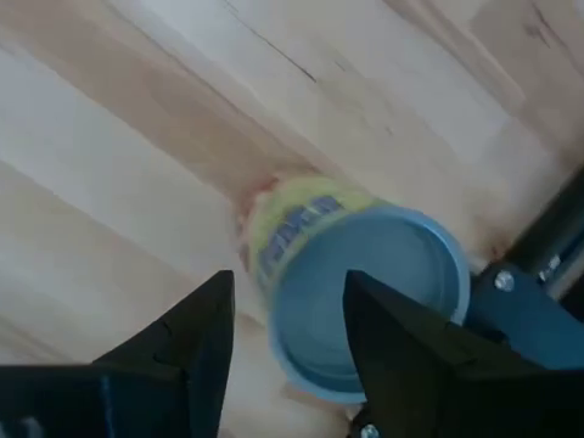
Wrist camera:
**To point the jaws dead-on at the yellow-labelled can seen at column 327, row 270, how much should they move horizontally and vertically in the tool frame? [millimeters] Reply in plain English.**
Shift 13 mm right and 2 mm up.

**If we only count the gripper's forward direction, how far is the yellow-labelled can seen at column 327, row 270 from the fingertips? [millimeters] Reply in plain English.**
Around 8 mm forward.

